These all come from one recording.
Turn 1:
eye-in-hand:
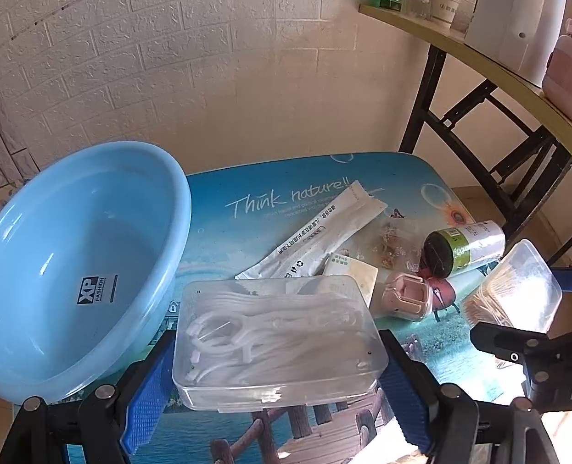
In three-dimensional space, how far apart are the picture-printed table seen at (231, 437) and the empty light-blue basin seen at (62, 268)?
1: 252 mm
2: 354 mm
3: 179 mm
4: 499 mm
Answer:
1
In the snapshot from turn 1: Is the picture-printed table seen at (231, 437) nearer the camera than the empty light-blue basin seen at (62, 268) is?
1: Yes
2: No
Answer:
1
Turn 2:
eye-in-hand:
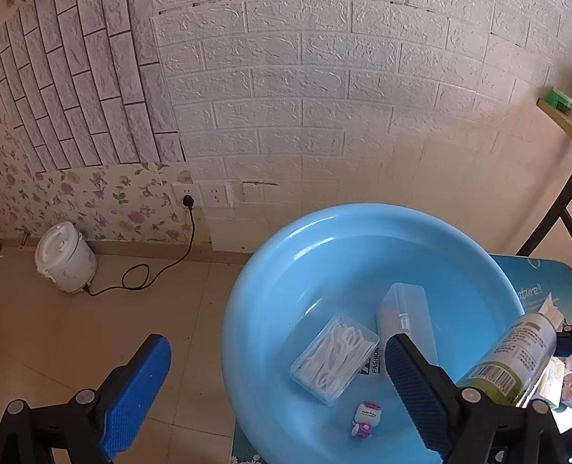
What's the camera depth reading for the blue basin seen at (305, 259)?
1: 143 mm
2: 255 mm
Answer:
2
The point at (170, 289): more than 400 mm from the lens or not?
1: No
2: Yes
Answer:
2
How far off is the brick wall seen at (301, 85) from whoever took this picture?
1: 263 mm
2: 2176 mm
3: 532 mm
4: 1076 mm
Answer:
3
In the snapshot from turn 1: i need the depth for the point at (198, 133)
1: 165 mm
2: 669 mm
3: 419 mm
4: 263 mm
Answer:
2
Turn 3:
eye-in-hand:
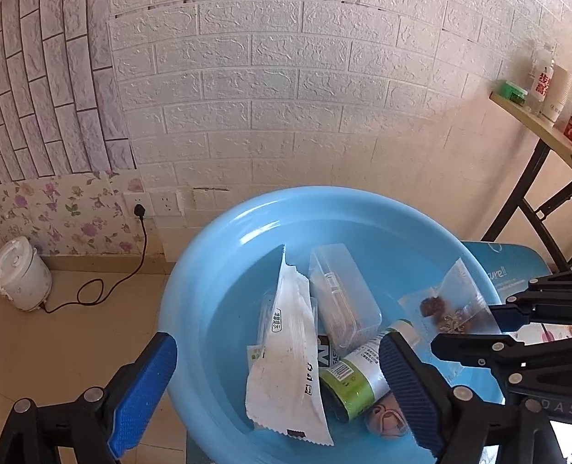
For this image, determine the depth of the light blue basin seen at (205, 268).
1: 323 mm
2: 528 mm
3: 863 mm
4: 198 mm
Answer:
4
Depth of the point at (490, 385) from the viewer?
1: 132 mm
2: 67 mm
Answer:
1
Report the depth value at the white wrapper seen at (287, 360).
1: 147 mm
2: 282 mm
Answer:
1
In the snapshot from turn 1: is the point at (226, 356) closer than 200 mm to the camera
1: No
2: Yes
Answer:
2
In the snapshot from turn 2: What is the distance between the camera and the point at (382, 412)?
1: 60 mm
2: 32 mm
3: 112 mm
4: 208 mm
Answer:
4
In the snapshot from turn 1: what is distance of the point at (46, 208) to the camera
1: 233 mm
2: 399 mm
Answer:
1
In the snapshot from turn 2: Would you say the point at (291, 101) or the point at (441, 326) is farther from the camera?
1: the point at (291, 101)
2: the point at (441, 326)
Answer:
1
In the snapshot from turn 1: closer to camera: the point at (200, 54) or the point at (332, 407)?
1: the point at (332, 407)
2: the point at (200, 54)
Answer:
1
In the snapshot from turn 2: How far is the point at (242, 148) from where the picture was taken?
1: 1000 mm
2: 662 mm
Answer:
2
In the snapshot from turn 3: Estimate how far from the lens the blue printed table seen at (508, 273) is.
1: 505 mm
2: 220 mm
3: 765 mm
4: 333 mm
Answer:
4
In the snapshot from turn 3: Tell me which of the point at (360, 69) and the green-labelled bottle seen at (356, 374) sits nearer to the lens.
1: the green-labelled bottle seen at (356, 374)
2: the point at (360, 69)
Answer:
1
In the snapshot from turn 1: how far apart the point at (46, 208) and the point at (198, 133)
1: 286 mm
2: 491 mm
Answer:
2
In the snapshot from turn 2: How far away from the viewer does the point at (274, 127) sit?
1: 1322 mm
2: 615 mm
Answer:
2
